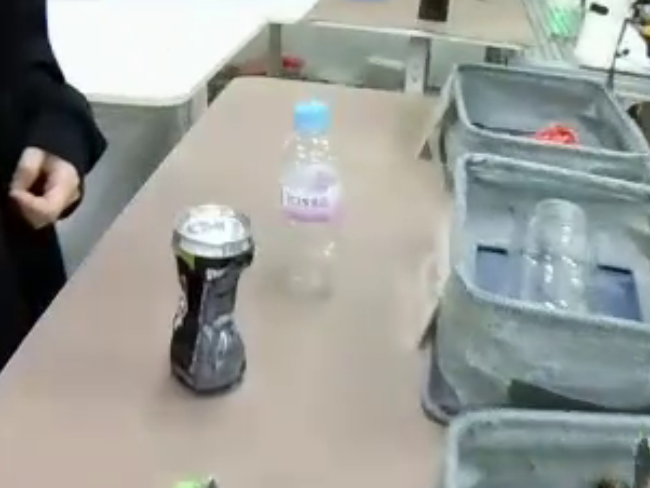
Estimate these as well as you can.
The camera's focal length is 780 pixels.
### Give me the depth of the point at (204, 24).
1496 millimeters

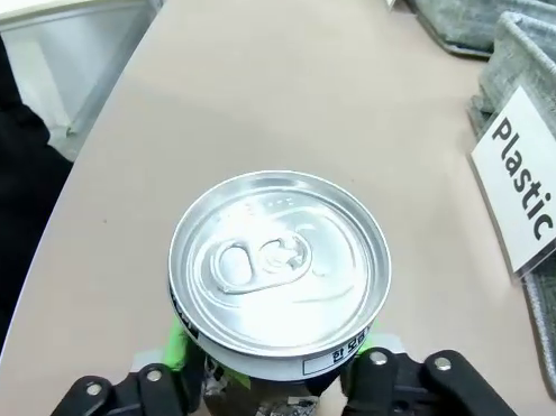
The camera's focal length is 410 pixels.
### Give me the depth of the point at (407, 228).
261 millimeters

